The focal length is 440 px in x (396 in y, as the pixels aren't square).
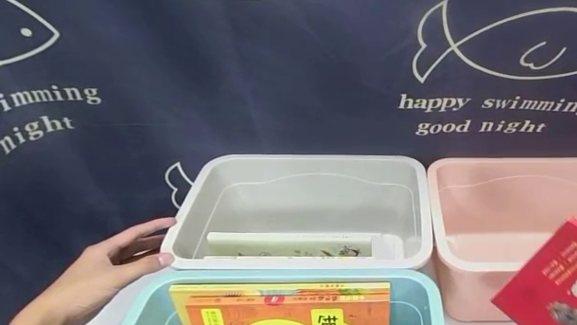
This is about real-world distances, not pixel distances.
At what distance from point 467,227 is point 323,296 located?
1.139 ft

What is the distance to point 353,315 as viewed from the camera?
1.584 ft

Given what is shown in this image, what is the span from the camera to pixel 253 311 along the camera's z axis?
0.499m

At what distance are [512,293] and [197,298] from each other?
332 mm

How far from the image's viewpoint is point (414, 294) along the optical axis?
460 mm

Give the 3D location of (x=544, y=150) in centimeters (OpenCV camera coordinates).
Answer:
(37.0, -2.3, 58.9)

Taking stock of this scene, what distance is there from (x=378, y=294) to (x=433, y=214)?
0.142 m

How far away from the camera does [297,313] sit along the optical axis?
49.2cm

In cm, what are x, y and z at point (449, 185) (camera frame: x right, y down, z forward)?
(24.6, 3.8, 65.6)

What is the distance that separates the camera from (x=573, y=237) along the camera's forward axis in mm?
317

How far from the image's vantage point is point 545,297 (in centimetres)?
36.5

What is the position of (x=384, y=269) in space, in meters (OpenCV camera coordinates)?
(0.106, 0.134, 0.488)

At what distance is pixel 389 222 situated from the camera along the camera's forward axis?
0.727 meters

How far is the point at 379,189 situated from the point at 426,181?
0.114 meters

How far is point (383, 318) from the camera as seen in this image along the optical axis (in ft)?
1.572

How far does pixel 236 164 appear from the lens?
27.64 inches

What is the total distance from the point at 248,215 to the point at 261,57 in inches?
12.14
